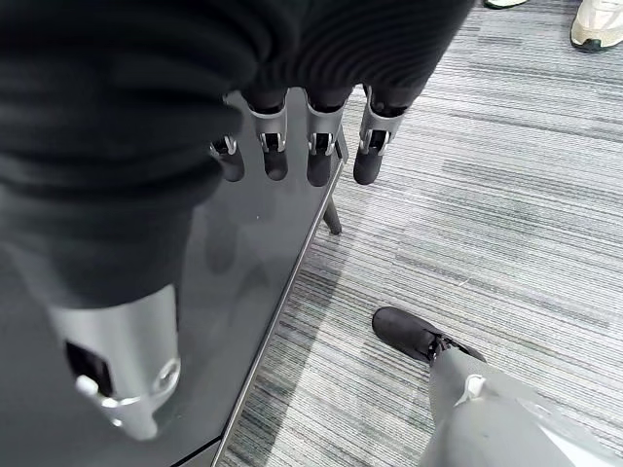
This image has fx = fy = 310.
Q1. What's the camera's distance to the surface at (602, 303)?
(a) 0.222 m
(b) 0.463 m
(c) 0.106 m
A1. (b)

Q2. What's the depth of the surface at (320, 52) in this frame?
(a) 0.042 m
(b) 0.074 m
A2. (b)

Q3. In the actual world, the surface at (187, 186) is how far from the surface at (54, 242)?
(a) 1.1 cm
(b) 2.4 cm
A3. (b)

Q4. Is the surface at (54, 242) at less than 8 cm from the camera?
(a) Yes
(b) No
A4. (a)

